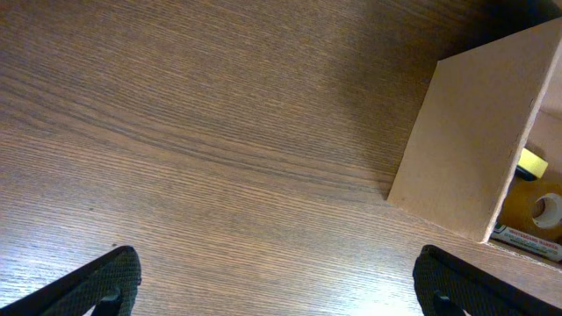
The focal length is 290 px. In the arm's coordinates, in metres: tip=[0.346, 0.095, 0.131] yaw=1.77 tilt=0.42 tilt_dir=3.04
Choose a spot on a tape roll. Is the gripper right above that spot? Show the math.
Tape roll: at (539, 192)
Spot straight below the gripper: (258, 188)
Gap right in the image ≈ 0.268 m
Gap up in the image ≈ -0.008 m
Image right, in the arm's axes = (cos(yaw), sin(yaw)) = (cos(1.77), sin(1.77)) = (-0.198, 0.980)
Image up, in the arm's axes = (-sin(yaw), cos(yaw)) = (-0.980, -0.198)
Move = gap right × image right + gap up × image up = 0.268 × (-0.198, 0.980) + (-0.008) × (-0.980, -0.198) = (-0.045, 0.264) m
New position = tip + move = (0.346, 0.095) + (-0.045, 0.264) = (0.301, 0.359) m
Length of the move = √((-0.045)² + 0.264²) = 0.268 m
Lined up (within 0.02 m)? 0.268 ≥ 0.02, so no
